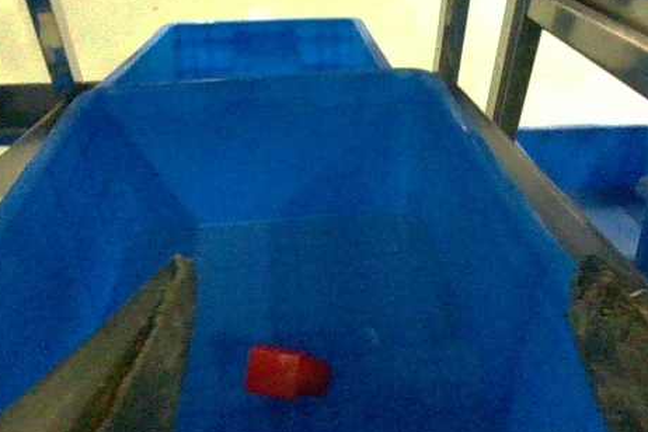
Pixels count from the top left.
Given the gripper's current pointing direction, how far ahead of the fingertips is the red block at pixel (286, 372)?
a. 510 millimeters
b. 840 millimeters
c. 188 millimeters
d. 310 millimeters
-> c
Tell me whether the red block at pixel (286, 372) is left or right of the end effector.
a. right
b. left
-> b
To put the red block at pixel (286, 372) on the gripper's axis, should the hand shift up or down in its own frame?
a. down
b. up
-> a
